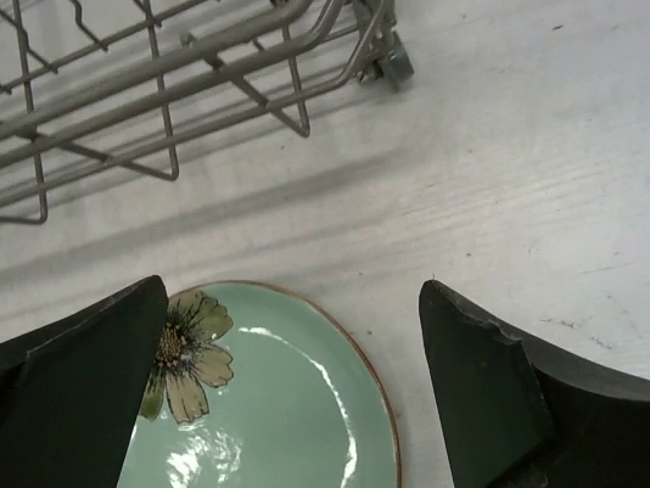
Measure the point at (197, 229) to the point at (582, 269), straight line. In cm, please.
23 cm
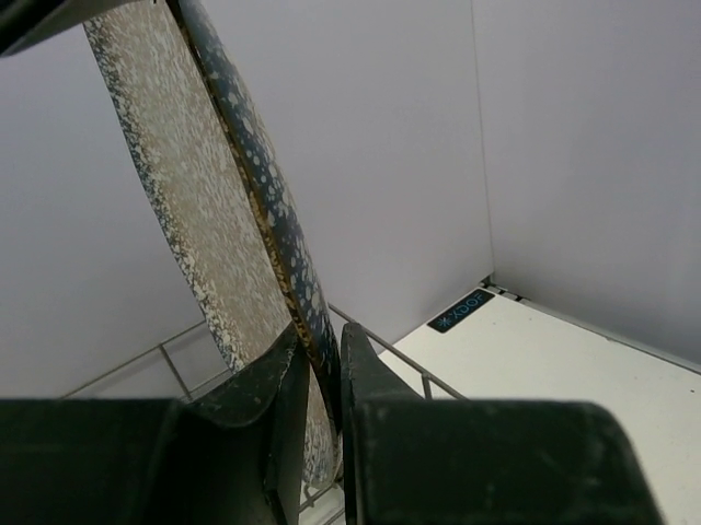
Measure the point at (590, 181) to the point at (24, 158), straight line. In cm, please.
55 cm
